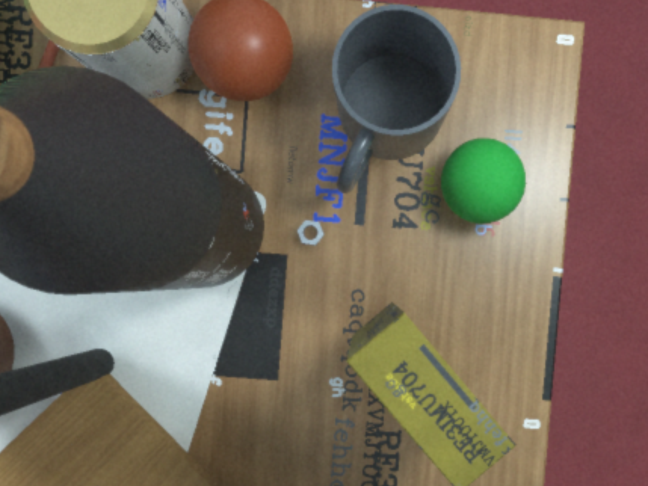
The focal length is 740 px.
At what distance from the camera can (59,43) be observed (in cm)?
43.4

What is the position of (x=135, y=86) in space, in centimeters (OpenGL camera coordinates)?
(-11.9, 9.9, -50.3)

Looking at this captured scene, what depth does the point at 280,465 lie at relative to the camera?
0.522 meters

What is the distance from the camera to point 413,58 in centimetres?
52.2

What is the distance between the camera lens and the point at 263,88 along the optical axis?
0.492m

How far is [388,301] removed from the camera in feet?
1.716

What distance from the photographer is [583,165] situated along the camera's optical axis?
4.395 feet

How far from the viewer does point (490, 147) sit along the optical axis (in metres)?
0.475

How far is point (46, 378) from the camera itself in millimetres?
423

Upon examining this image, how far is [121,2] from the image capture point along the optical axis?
430mm
